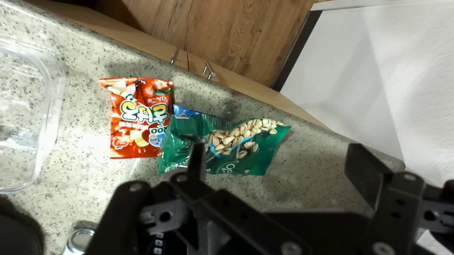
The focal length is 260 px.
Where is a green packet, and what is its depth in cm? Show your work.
Pixel: (242, 142)
Edges: (223, 172), (224, 119)
Size in pixels = sqrt((224 - 223)^2 + (172 - 119)^2) = 53 px
Physical size ≈ 9.1 cm
Distance from the camera = focal length * physical size / size in pixels = 260 * 9.1 / 53 = 44.6 cm
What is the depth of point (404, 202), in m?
0.091
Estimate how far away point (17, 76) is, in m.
0.369
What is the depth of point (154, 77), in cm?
40.0
